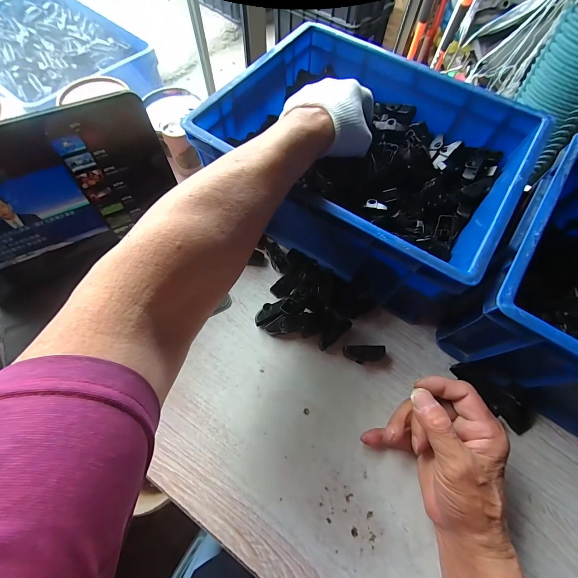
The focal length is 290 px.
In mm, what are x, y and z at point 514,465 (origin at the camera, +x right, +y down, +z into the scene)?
(235, 184, 300)

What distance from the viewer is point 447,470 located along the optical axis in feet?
0.752

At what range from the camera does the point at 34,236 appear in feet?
1.035

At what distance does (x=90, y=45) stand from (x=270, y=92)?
0.897 metres

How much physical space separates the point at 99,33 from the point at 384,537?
140.9 cm

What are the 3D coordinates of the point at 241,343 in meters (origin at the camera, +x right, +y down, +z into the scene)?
(-0.057, 0.065, 0.344)

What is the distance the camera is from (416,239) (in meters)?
0.327

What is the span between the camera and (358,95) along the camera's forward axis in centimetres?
30.7

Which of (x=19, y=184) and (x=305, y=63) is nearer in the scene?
(x=19, y=184)

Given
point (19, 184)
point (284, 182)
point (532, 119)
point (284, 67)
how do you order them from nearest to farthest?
point (284, 182) < point (19, 184) < point (532, 119) < point (284, 67)

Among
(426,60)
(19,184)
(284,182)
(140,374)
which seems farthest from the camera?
(426,60)

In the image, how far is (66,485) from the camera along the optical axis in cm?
10.9

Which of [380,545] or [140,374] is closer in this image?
[140,374]

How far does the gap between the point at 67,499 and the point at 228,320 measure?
0.252 metres

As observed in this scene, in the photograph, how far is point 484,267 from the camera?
24.8 centimetres

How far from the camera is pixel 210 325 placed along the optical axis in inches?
13.91

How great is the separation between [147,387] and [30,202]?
278 mm

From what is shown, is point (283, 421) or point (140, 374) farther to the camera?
point (283, 421)

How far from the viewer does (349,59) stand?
39.3 centimetres

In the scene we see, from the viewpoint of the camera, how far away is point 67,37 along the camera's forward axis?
90.5cm

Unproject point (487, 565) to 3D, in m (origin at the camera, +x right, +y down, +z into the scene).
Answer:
(0.151, 0.210, 0.219)

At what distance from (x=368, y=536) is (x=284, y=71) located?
551 mm

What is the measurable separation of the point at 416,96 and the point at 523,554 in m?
0.518
